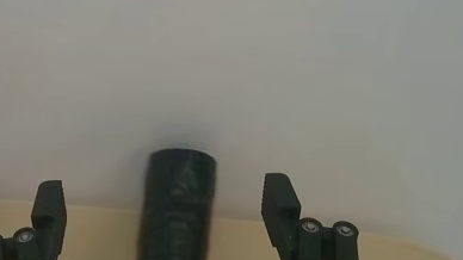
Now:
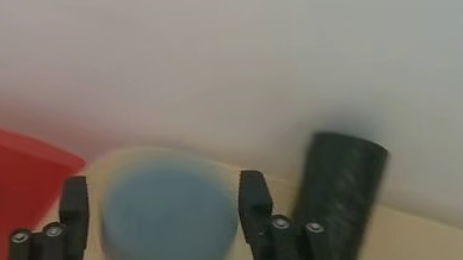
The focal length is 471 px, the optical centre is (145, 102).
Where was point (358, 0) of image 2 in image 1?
[164, 22]
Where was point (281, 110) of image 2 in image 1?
[116, 137]
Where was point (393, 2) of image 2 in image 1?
[190, 21]
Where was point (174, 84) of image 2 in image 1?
[13, 127]
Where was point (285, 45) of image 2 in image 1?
[111, 71]
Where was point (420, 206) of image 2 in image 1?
[248, 211]
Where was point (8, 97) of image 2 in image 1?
out of view
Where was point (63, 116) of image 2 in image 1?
out of view
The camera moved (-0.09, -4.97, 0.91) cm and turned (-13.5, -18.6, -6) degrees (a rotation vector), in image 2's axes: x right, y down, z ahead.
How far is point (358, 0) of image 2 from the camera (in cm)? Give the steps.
Same point in image 1: (164, 22)
Lens distortion: small
With the camera's turn undone = (164, 22) rotated by (13.5, 18.6, 6) degrees = (350, -100)
Disparity in y = -100 − 0 = -100 px
Pixels from centre = -100 − 102 = -202 px
Depth = (focal length × move down − pixels from centre × move ahead) / disparity = (471 × (-4.97) − (-202) × 0.91) / (-100) = (-2340.87 − (-183.82)) / (-100) = -2157.05 / (-100) = 21.6 cm
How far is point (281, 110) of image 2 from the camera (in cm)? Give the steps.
Same point in image 1: (116, 137)
Lens distortion: small
With the camera's turn undone = (116, 137) rotated by (13.5, 18.6, 6) degrees = (275, 29)
Disparity in y = 29 − 110 = -81 px
Pixels from centre = 29 − 102 = -73 px
Depth = (focal length × move down − pixels from centre × move ahead) / disparity = (471 × (-4.97) − (-73) × 0.91) / (-81) = (-2340.87 − (-66.43)) / (-81) = -2274.44 / (-81) = 28.1 cm
